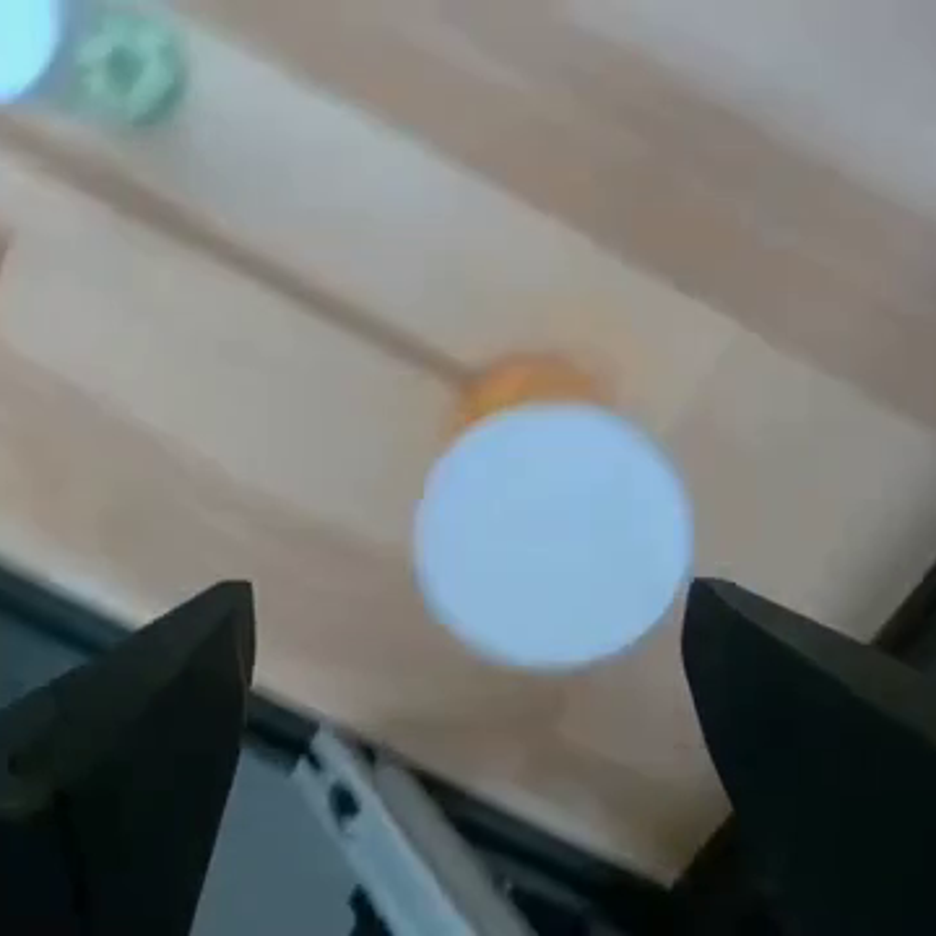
> How wide do my fingers need to spread to hold the white cap at (x=552, y=510)? No need to be exact. Answer in a sentence.
I'd put it at 4 cm.
> Guess how far the white cap at (x=552, y=510) is from the lens. No need to be exact. Tell me briefly.
Looks like 13 cm.
